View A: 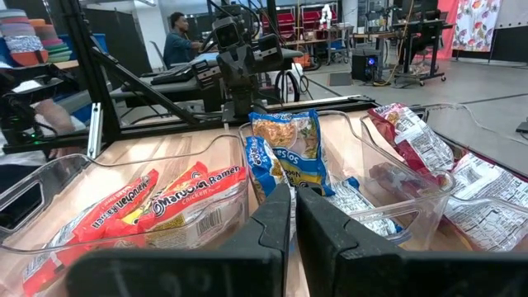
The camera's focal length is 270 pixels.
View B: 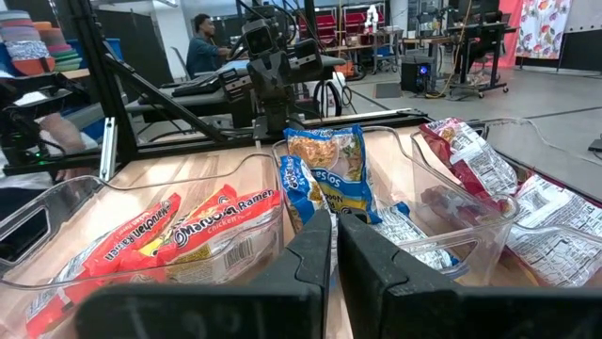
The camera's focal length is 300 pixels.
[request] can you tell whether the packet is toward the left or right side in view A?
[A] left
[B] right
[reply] B
